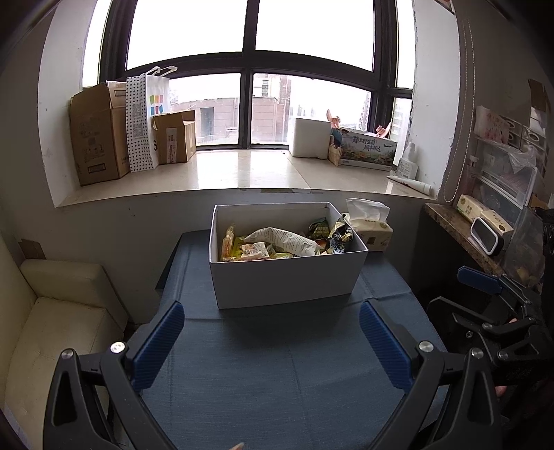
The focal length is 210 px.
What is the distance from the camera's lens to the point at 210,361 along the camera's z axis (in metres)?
0.297

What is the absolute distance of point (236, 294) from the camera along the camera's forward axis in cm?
37.0

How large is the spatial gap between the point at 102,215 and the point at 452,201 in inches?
50.77

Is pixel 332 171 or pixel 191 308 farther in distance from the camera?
pixel 332 171

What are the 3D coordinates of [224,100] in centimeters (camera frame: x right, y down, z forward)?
(-24.0, -69.0, 86.6)

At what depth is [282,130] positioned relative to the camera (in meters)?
1.006

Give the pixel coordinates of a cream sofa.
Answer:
[52,312]

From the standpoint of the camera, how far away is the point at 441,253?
0.844m

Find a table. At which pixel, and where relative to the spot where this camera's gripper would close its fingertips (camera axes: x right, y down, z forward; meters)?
[277,374], offset (0.007, 0.178, 0.159)

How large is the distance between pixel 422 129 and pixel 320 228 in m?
0.704

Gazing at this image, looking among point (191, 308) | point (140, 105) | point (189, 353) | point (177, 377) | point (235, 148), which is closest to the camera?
point (177, 377)

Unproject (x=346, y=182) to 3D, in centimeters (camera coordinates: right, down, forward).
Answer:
(24.1, -19.0, 65.8)

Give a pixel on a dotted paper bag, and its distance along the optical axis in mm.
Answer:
(145, 121), 595 mm

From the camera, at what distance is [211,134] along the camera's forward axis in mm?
961

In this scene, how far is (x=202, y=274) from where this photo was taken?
0.461 meters

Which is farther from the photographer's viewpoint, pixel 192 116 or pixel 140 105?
pixel 192 116

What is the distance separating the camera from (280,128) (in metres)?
1.000

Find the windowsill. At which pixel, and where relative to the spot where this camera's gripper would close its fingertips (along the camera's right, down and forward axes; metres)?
(242, 173), offset (-0.098, -0.249, 0.529)

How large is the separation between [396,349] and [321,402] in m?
0.271

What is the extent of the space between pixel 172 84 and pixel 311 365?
1214 mm

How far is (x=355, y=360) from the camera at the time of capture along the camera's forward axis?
0.309 metres

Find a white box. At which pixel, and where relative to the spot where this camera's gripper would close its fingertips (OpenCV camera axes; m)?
(287,277), offset (0.026, 0.031, 0.236)
